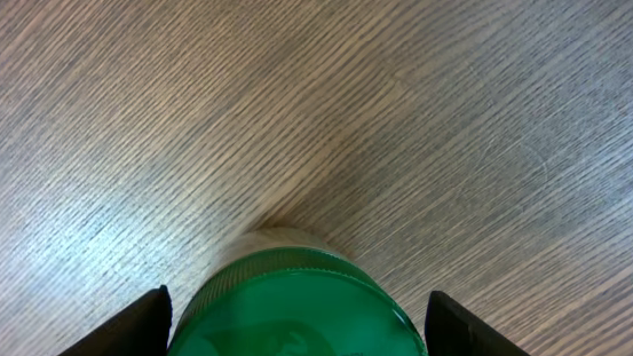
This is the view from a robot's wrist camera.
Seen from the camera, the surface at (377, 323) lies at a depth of 8.4 cm.
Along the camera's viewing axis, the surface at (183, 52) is 16.5 cm out.
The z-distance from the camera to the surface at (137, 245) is 17.7 cm.
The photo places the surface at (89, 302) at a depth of 18.2 cm.
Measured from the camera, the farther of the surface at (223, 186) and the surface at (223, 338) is the surface at (223, 186).
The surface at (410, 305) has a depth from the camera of 17.7 cm.
